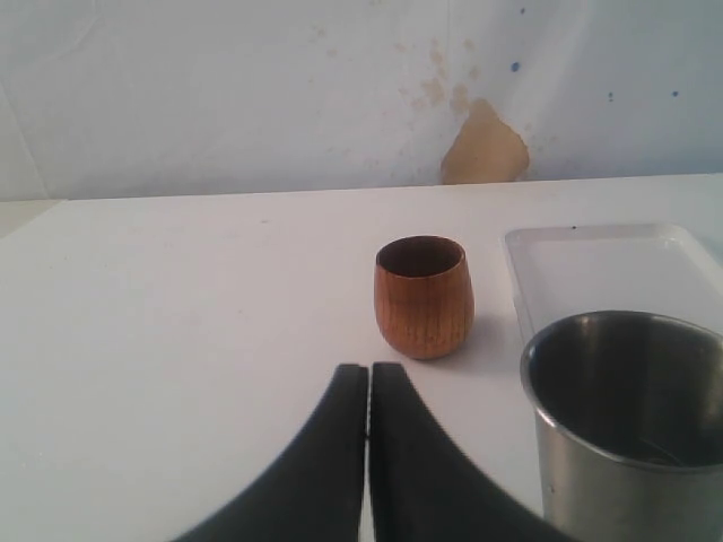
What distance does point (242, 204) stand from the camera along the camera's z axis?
74.2 centimetres

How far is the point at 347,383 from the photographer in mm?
103

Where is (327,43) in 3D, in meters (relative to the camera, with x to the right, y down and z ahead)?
(-0.040, -0.252, 0.694)

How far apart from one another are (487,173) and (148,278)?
1.446 feet

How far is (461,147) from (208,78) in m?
0.346

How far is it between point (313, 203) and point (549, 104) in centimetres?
31.8

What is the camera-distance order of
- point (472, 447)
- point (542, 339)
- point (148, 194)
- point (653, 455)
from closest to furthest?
point (542, 339) → point (653, 455) → point (472, 447) → point (148, 194)

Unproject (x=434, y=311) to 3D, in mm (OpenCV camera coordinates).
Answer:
(52, 45, 385)

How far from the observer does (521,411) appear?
0.361 m

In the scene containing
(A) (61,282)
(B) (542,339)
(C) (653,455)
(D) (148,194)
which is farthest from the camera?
(D) (148,194)

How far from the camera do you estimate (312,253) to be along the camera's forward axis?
0.593m

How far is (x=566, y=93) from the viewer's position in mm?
678

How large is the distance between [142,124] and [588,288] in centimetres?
62.3

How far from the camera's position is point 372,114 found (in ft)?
2.386

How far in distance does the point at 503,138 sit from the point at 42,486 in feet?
1.976

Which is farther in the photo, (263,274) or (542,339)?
(263,274)

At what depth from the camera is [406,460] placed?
0.078m

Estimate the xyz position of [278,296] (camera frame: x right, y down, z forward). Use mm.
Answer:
(-76, 47, 521)

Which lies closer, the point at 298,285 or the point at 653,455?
the point at 653,455

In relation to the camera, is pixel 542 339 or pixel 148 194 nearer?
pixel 542 339

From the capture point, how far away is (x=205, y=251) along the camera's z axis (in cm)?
62.3

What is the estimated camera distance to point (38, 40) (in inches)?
29.54

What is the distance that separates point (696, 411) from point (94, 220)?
0.712 metres
